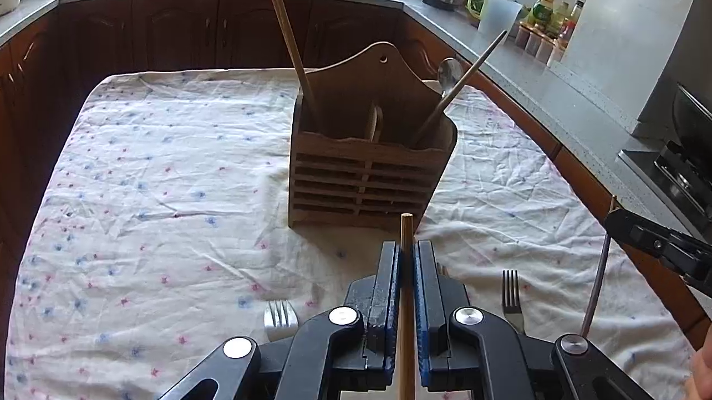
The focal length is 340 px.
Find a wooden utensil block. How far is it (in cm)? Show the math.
Position in the image: (350, 179)
Edge pixels: (369, 226), (378, 43)
Size in the image = √((378 - 369)² + (226 - 43)²) = 183 px
True size ≈ 18.7 cm
Distance = focal length · true size / size in the image = 340 · 18.7 / 183 = 34.7 cm
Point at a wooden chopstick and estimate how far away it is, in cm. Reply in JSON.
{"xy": [291, 39], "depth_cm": 26.6}
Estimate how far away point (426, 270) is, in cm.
10.3
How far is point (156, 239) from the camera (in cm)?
26.9
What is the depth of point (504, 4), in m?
1.04
